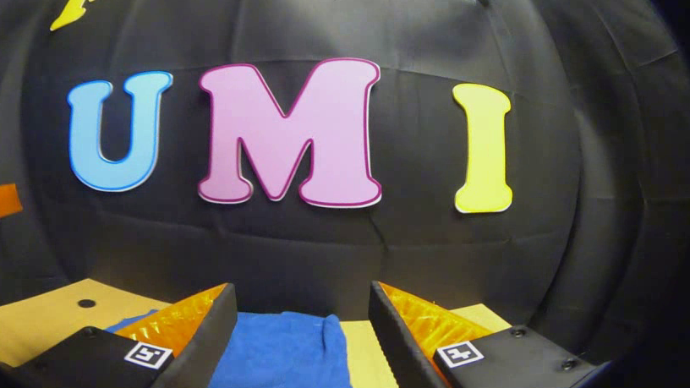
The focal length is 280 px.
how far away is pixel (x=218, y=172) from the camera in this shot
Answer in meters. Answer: 0.458
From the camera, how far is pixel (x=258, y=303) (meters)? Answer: 0.528
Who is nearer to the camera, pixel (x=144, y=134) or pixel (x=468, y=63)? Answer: pixel (x=144, y=134)
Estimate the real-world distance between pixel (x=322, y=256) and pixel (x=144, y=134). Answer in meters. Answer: 0.459
